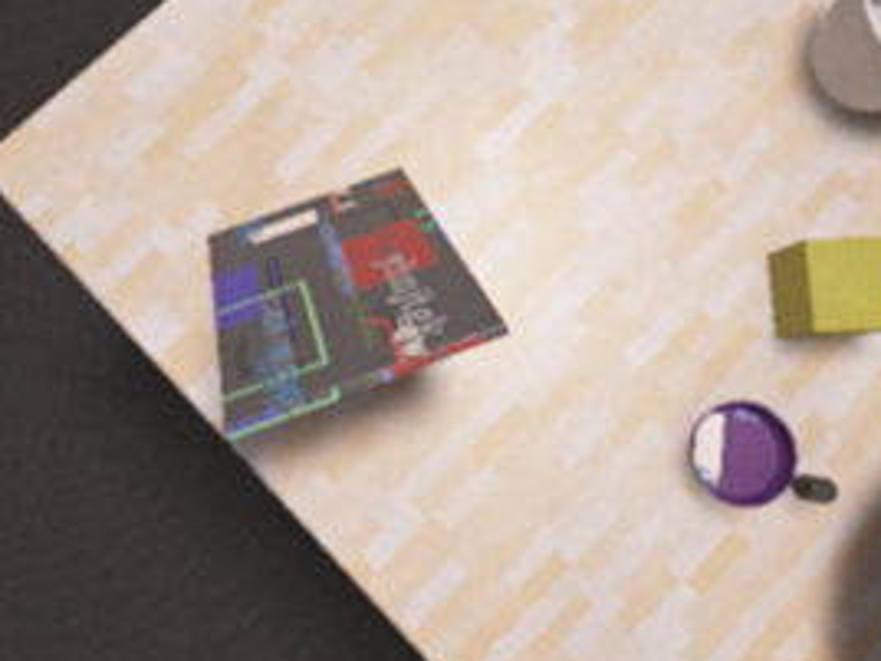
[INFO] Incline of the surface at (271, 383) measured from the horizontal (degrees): 53
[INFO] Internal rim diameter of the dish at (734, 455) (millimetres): 56
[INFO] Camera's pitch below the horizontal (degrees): 84
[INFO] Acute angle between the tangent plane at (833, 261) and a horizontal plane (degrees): 0
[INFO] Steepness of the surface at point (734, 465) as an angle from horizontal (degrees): 0
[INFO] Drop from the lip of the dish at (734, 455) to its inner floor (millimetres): 13
